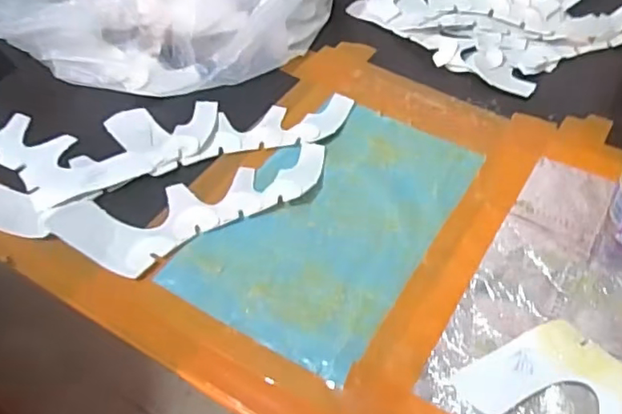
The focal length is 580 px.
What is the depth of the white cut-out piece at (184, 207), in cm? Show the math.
Edge pixels: (49, 232), (325, 162)
True size ≈ 24.1 cm
Size in the image = √((325 - 49)² + (232 - 162)²) = 285 px
Distance = focal length · true size / size in the image = 580 · 24.1 / 285 = 49.0 cm
